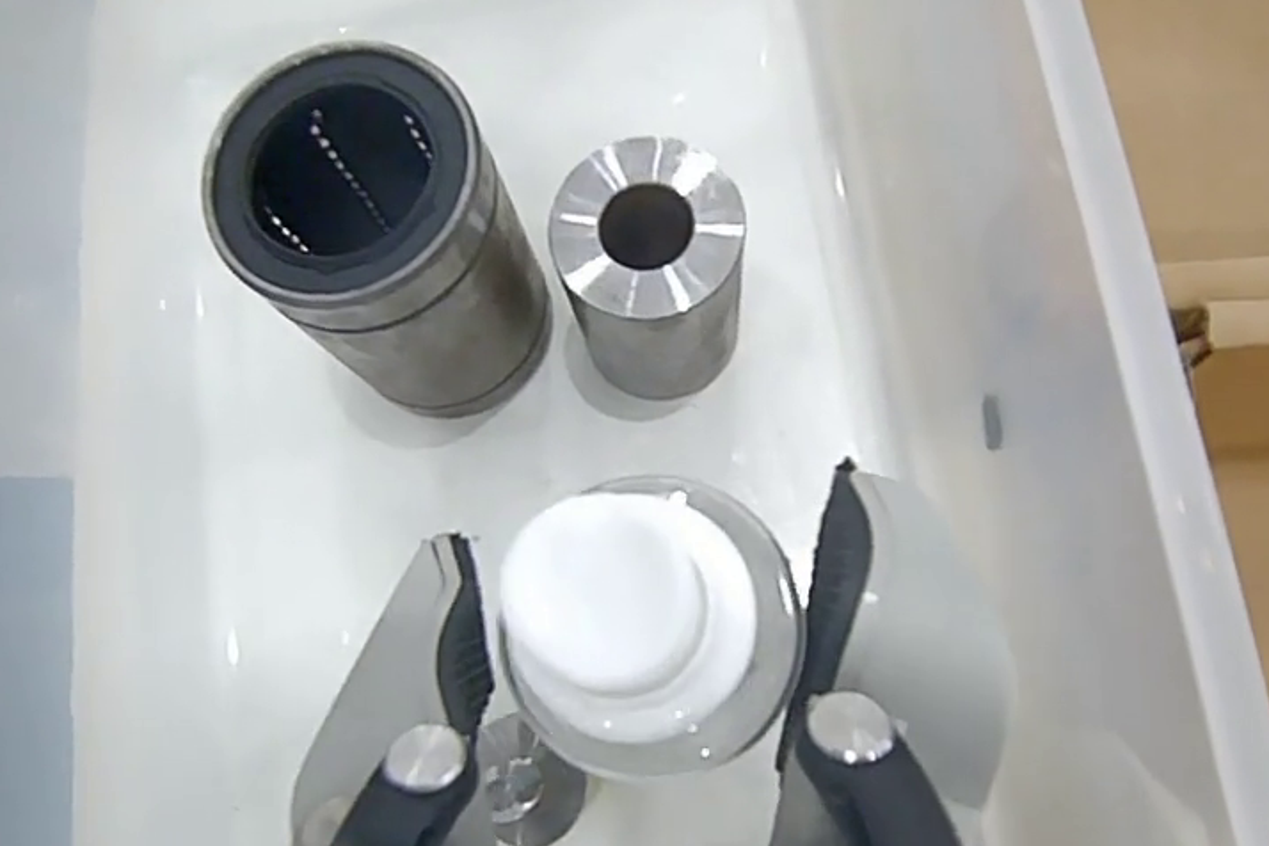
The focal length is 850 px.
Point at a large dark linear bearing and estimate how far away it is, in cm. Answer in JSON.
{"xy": [359, 201], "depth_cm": 17.9}
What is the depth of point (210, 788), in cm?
20.4
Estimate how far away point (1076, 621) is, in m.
0.133
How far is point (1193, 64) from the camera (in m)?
0.210
